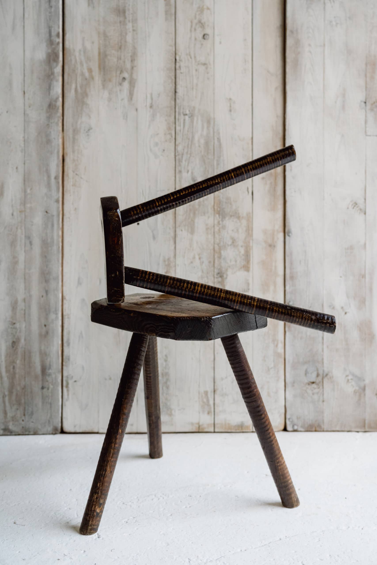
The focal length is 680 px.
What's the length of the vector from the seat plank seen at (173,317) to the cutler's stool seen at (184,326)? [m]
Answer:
0.028
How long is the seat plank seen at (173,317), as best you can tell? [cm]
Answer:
34.2
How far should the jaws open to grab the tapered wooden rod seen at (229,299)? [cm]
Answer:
3.2
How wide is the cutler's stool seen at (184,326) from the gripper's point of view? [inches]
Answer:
18.6
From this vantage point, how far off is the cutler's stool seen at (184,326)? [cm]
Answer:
127.1
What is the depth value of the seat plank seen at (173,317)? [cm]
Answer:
127.8
